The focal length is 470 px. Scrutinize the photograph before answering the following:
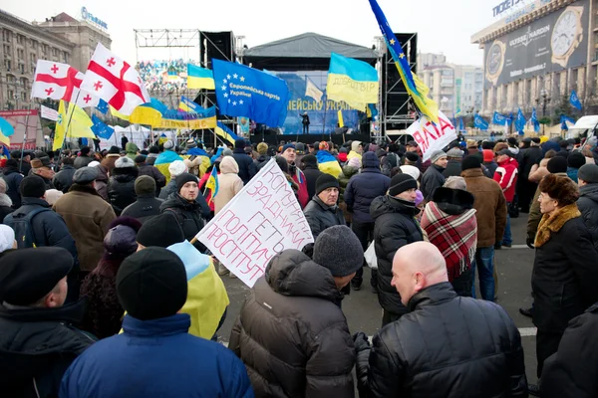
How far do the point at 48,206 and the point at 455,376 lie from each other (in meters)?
3.74

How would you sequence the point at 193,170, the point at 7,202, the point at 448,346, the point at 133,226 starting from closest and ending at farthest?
the point at 448,346
the point at 133,226
the point at 7,202
the point at 193,170

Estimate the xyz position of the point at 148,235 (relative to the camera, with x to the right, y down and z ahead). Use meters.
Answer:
(-0.87, 0.21, 2.69)

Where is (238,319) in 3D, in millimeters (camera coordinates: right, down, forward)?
(-300, 603, 2328)

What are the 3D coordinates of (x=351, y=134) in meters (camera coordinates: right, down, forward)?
(2.18, -2.68, 19.47)

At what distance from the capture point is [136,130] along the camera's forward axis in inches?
1010

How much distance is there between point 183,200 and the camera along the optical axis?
15.8 feet

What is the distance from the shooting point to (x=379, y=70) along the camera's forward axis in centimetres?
1909

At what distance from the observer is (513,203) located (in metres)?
9.95

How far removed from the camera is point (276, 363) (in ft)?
6.58

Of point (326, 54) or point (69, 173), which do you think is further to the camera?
point (326, 54)

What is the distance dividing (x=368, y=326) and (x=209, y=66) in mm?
14707

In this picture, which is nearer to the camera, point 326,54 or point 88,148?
point 88,148

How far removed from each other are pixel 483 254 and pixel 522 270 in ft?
6.51

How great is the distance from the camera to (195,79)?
12.8 meters

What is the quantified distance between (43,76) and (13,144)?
734 centimetres

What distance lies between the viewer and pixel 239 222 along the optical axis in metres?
3.13

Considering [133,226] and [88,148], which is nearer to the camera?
[133,226]

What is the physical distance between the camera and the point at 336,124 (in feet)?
73.9

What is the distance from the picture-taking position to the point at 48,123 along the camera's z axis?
3484cm

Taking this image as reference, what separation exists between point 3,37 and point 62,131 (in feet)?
244

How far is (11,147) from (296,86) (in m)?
12.0

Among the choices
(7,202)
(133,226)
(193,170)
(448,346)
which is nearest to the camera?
(448,346)
